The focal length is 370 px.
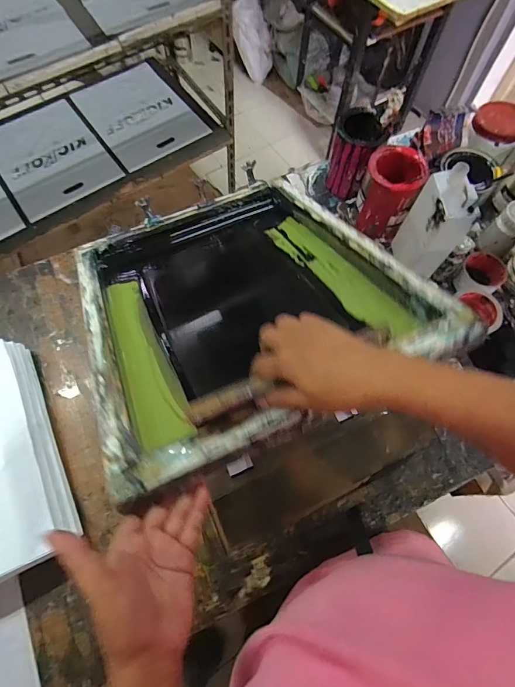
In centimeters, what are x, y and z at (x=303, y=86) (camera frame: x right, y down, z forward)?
(23.1, -129.0, 186.0)

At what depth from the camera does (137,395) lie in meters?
0.506

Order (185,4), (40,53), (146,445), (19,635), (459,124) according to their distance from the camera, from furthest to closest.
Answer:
(185,4) → (40,53) → (459,124) → (19,635) → (146,445)

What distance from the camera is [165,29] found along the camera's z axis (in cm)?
104.9

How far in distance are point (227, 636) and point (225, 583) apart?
0.402 meters

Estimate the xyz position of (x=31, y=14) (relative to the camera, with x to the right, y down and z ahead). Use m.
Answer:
(-0.646, -0.942, 1.059)

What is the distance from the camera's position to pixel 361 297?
559mm

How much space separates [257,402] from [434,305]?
0.264 meters

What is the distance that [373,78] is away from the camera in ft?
5.772

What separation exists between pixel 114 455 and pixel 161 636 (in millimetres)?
170

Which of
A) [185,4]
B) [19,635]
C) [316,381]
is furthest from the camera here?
[185,4]

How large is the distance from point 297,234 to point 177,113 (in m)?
1.095

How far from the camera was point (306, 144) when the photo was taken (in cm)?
213.0

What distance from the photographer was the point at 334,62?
1.921 meters

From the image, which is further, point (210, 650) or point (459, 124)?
point (210, 650)

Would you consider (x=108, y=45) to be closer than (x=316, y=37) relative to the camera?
Yes

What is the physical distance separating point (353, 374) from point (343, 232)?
363 millimetres

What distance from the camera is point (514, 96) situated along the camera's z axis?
6.399 ft

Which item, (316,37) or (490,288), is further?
(316,37)

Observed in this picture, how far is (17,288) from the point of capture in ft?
2.550

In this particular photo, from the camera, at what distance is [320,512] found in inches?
24.17

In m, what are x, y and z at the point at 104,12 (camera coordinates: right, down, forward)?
(-0.442, -0.956, 1.068)

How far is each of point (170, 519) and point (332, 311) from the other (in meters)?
0.361
